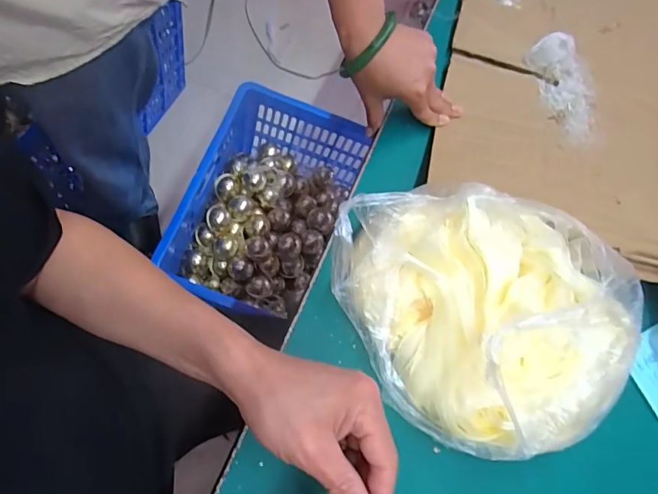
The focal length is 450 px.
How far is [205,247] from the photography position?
1004 mm

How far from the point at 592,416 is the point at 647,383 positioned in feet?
0.491

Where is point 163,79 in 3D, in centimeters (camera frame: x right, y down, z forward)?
(-53.2, -53.3, 135.8)

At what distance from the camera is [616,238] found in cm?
52.1

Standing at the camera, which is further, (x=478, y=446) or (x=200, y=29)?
(x=200, y=29)

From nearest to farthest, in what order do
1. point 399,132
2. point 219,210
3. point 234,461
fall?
1. point 234,461
2. point 399,132
3. point 219,210

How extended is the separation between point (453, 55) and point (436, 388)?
0.433 meters

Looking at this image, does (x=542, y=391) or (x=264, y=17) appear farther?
(x=264, y=17)

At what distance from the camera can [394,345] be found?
1.457 feet

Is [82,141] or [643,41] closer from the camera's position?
[82,141]

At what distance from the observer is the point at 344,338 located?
451 mm

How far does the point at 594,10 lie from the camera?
71.6 centimetres

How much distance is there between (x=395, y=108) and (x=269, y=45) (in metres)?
1.208

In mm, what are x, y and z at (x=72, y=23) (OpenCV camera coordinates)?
(-258, -224, 412)

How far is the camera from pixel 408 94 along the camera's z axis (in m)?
0.496

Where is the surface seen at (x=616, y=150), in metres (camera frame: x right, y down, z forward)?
(0.346, -0.120, 0.606)

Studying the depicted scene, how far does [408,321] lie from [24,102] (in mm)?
490

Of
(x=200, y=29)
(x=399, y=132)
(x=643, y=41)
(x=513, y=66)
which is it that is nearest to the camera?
(x=399, y=132)

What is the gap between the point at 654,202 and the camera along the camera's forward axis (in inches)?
22.26

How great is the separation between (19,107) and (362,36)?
1.311 ft

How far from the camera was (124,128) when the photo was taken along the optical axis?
2.039 ft

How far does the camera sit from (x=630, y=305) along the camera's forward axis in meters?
0.440
